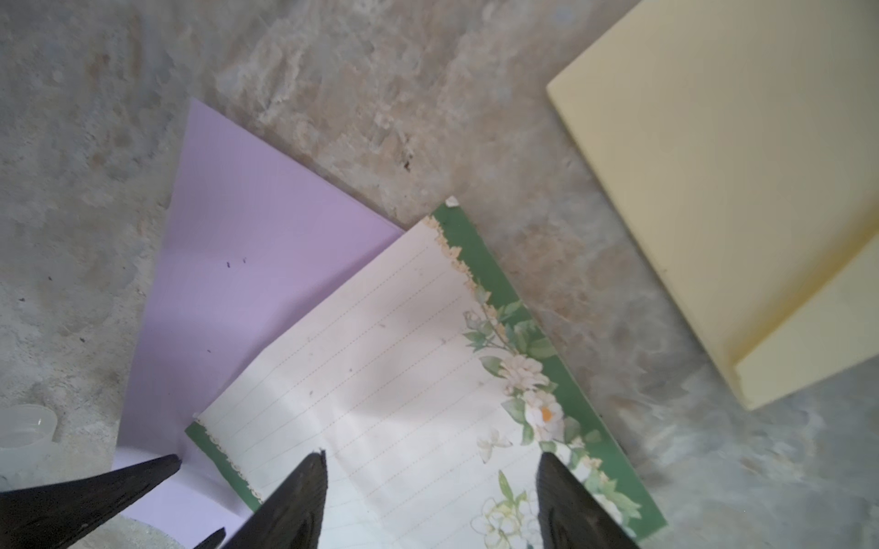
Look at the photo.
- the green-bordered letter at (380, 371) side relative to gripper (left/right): left
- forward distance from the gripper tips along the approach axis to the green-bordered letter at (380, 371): 2.9 centimeters
